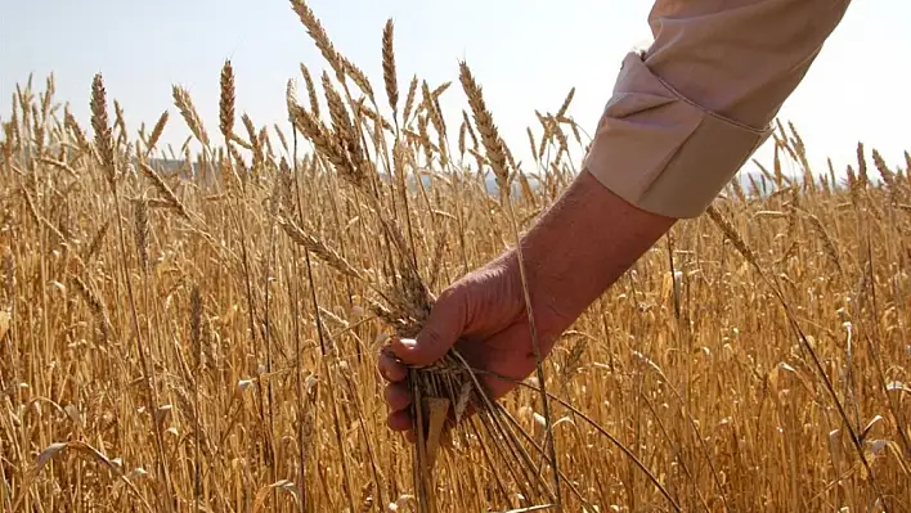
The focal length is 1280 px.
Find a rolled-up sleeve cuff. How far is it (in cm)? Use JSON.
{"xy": [665, 145], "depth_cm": 105.5}
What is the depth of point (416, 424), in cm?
103.1
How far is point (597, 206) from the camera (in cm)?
109.5
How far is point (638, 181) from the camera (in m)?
1.066
